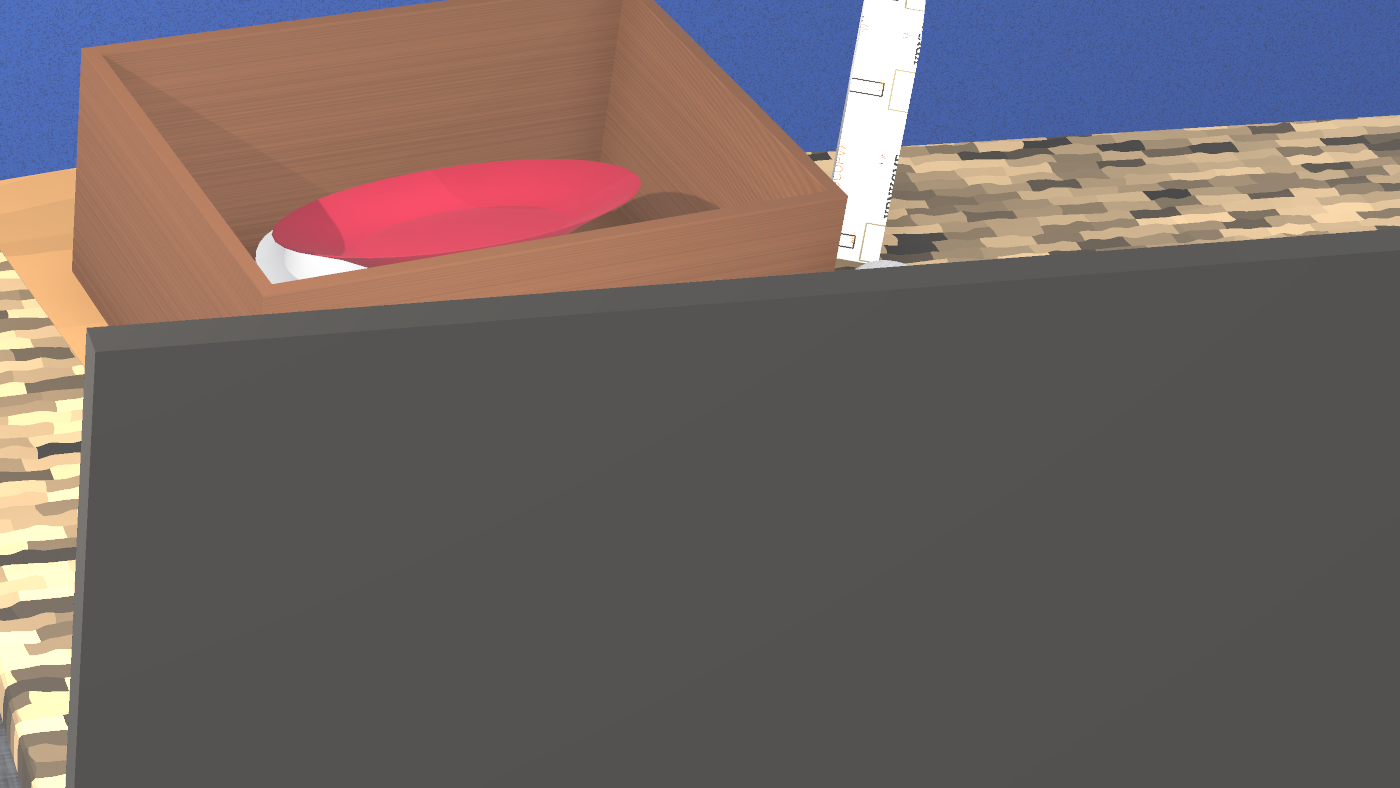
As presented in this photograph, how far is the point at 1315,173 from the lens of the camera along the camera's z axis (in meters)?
2.695

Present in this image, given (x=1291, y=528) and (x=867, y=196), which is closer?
(x=1291, y=528)

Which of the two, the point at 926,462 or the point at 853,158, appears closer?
the point at 926,462

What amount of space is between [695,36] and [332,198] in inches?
23.77

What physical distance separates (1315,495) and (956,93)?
1.142m

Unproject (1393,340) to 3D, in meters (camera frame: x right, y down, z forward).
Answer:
(0.370, -0.029, 1.878)

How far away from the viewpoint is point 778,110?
2.965 metres

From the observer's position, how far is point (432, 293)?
2110mm

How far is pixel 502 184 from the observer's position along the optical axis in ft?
7.814

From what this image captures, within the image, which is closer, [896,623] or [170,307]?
[896,623]

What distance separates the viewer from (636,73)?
243.7 centimetres

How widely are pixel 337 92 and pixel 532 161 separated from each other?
14.0 cm

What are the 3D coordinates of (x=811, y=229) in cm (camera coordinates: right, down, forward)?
(7.1, -10.4, 223.4)

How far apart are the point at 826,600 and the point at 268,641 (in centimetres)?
30.1

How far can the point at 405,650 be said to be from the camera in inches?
69.67

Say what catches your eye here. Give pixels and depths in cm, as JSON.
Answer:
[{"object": "plate", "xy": [456, 210], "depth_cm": 236.4}]

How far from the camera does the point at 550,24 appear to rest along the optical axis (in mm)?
2417

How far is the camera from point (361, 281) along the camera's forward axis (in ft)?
6.818
